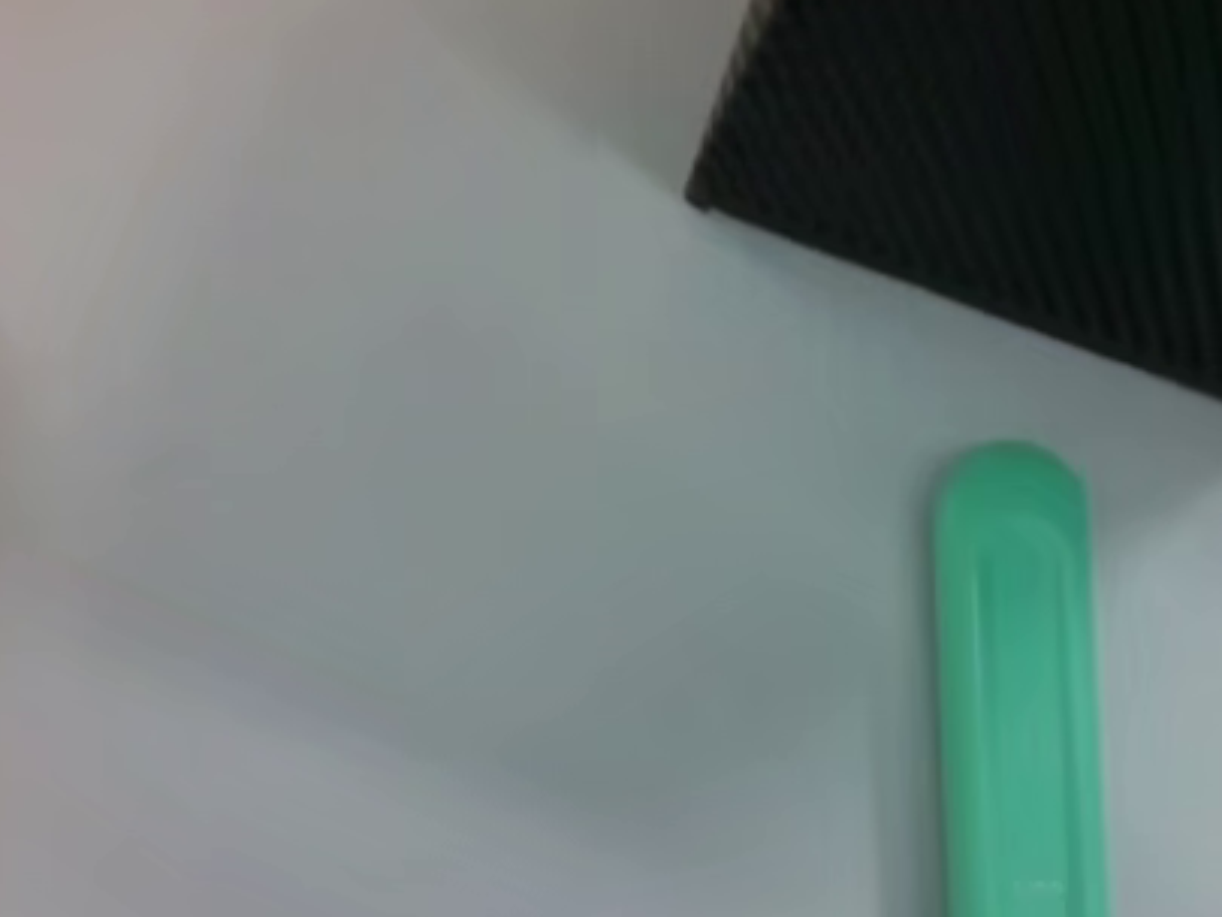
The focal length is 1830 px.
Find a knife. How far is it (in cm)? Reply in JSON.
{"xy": [1024, 818], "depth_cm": 19.3}
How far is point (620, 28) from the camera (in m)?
0.21
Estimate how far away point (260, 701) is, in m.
0.19
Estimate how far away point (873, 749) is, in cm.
19.8
